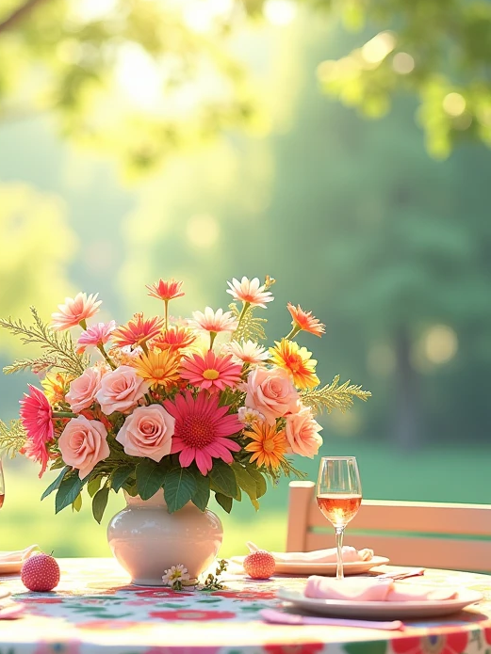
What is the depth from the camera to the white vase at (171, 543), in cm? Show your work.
Edges: (107, 538), (222, 538)
Actual span across the line of sight ~ 25.3 cm
Apparent span = 222 - 107 = 115 px
Focal length ~ 1110 px
Distance = focal length * actual span / apparent span = 1110 * 25.3 / 115 = 244.2 cm
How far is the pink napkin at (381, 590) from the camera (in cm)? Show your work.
Edges: (305, 587), (457, 594)
Actual span across the line of sight ~ 28.3 cm
Apparent span = sqrt((457 - 305)**2 + (594 - 587)**2) = 152 px
Distance = focal length * actual span / apparent span = 1110 * 28.3 / 152 = 206.7 cm
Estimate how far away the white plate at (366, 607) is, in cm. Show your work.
Edges: (278, 598), (481, 600)
Actual span across the line of sight ~ 36.1 cm
Apparent span = sqrt((481 - 278)**2 + (600 - 598)**2) = 203 px
Distance = focal length * actual span / apparent span = 1110 * 36.1 / 203 = 197.4 cm
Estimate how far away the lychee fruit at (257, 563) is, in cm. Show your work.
Edges: (242, 565), (275, 565)
Actual span across the line of sight ~ 7.7 cm
Apparent span = 275 - 242 = 33 px
Distance = focal length * actual span / apparent span = 1110 * 7.7 / 33 = 259.0 cm
